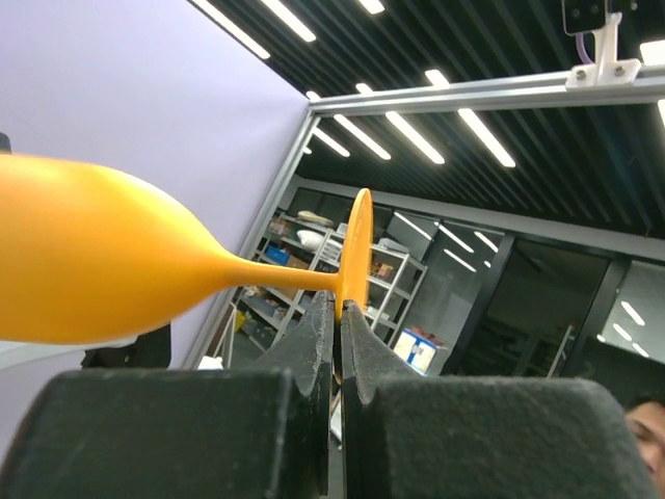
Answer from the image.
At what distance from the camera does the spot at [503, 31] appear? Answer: The camera is 2.05 m from the spot at [503, 31].
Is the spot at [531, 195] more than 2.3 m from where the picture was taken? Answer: Yes.
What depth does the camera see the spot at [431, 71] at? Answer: I'd estimate 2.64 m.
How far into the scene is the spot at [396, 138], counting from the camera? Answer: It's 4.07 m away.
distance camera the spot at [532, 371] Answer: Its depth is about 3.80 m.
